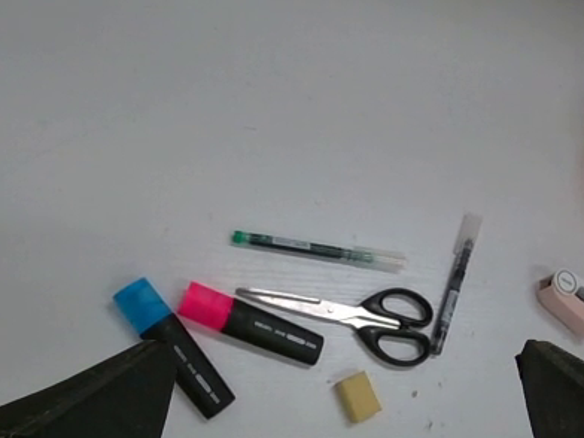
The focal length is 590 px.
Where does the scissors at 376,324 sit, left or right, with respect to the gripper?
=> Right
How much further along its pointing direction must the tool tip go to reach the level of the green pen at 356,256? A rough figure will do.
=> 23 cm
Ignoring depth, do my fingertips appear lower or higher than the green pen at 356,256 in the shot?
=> Lower
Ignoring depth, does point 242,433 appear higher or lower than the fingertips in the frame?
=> Lower
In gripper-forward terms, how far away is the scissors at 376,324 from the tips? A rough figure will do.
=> 18 cm
